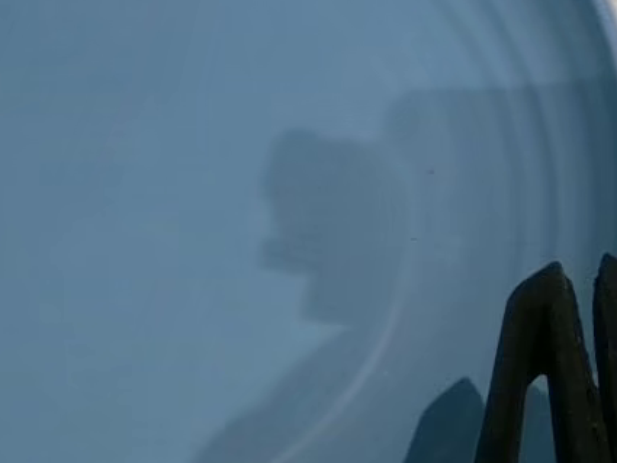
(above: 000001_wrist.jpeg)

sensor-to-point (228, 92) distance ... 20.0 cm
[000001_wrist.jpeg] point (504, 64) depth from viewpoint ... 18.4 cm
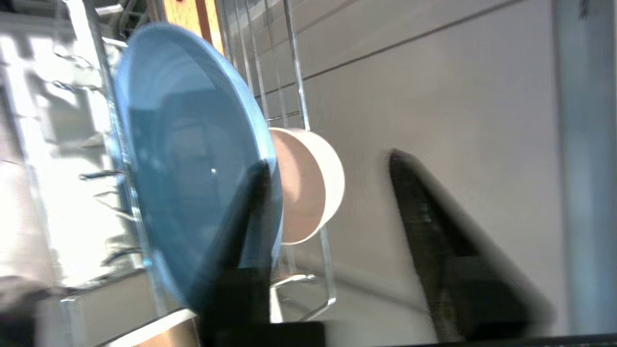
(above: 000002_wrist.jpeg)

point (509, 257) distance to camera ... 29.5 cm
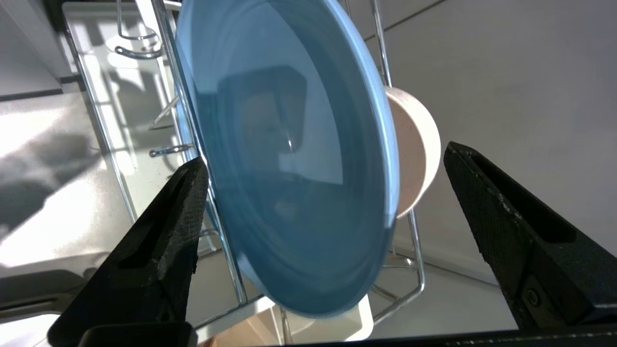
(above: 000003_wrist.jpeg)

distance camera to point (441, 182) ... 35.5 cm
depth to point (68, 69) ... 49.3 cm
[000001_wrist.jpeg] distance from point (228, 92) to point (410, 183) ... 4.3 cm
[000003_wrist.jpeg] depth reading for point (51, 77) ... 47.9 cm
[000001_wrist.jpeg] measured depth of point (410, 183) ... 18.3 cm
